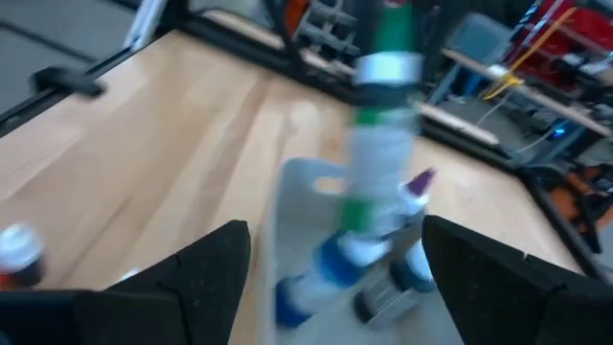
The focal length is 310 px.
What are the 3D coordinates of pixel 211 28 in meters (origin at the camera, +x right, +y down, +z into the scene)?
(-0.166, -0.249, 0.528)

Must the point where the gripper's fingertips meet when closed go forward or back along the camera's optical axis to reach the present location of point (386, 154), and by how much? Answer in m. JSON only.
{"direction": "forward", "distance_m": 0.042}

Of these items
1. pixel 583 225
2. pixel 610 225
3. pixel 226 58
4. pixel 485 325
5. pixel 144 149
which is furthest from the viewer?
pixel 610 225

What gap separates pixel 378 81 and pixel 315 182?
15.0 cm

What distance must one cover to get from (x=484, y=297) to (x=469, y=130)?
2.347 ft

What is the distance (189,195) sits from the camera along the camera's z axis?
28.7 centimetres

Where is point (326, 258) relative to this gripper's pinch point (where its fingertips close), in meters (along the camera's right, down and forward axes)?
(0.000, 0.032, 0.074)

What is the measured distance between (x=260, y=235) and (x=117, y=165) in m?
0.145

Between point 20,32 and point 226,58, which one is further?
point 20,32

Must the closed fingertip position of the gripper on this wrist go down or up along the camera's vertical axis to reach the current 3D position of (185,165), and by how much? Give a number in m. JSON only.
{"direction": "up", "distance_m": 0.027}

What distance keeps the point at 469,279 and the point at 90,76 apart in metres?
0.418

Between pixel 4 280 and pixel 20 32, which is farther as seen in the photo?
pixel 20 32

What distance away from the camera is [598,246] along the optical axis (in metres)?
2.104

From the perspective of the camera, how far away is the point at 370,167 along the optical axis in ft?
0.505

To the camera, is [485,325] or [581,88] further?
[581,88]

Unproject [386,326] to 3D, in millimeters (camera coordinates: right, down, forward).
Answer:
(67, 130, 262)

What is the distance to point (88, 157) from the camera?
27.3cm

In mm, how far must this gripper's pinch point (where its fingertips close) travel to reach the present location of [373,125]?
63

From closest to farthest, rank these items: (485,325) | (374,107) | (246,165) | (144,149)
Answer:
(485,325) < (374,107) < (144,149) < (246,165)

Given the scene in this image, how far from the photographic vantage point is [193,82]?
423 mm

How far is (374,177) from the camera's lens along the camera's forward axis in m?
0.154

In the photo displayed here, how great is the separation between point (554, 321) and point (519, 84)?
2442mm

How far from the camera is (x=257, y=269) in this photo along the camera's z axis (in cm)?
26.0

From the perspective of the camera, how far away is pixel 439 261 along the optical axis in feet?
0.309

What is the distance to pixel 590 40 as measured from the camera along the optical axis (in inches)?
149.69

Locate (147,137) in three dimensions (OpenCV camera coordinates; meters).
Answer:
(-0.165, -0.037, 0.318)

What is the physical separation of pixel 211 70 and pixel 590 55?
5193mm
